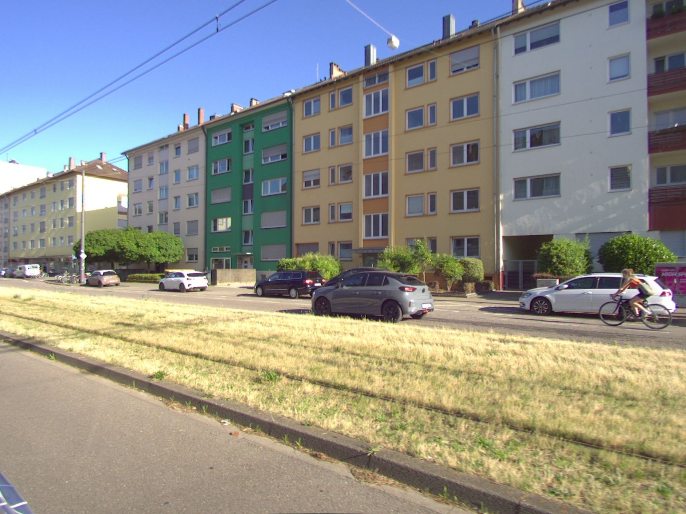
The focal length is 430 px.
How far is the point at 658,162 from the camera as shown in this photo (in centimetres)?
2235

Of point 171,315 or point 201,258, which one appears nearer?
point 171,315

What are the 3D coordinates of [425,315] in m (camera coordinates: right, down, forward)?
(2.21, 1.51, 11.54)

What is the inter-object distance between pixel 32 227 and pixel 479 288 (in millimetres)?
78858

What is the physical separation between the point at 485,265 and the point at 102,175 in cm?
6018

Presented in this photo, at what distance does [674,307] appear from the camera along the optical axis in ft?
39.3

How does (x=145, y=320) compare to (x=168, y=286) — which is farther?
(x=168, y=286)

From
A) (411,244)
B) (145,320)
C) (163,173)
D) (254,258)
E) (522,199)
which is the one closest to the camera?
(145,320)

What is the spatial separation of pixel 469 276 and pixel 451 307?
13781mm

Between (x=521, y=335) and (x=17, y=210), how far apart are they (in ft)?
308

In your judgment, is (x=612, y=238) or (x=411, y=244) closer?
(x=612, y=238)

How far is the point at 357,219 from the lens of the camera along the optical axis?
31.5 metres

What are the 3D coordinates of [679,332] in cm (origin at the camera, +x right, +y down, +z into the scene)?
(860, 186, 1137)

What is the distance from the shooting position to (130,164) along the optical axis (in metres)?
52.0

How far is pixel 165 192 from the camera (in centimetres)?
4878

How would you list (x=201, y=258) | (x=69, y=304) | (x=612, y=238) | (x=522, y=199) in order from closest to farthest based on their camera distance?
(x=69, y=304) < (x=612, y=238) < (x=522, y=199) < (x=201, y=258)

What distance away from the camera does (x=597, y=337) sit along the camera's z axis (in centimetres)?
972

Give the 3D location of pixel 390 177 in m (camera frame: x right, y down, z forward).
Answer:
(3.24, -5.30, 29.50)

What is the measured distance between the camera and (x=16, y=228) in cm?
7694

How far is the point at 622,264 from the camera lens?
19.5 metres

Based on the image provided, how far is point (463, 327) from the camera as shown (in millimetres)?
11344

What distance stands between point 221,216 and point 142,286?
9601 mm

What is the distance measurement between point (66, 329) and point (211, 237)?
34301 mm
